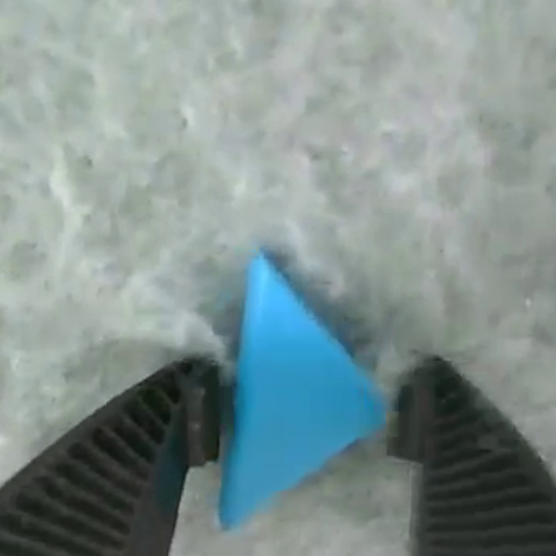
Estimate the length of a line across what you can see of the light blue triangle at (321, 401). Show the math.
Actual size ≈ 2.6 cm
Edges: (236, 390), (387, 410)
Size in the image = sqrt((387 - 236)^2 + (410 - 390)^2) = 152 px
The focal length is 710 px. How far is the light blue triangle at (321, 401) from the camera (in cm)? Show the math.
Depth = focal length * actual size / size in the image = 710 * 2.6 / 152 = 12.1 cm
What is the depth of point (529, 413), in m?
0.13
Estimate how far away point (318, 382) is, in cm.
11.2
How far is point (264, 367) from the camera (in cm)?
10.9
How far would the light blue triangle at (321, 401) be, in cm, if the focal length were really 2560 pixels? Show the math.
Depth = focal length * actual size / size in the image = 2560 * 2.6 / 152 = 43.8 cm
